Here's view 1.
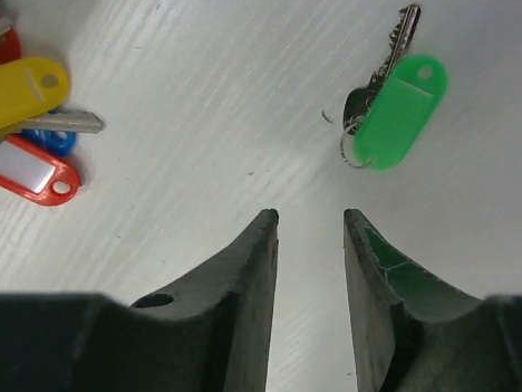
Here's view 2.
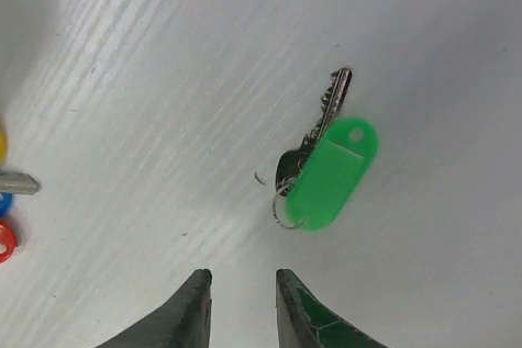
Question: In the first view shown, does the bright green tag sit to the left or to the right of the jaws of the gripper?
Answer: Right

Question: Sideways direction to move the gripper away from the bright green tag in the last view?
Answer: Left

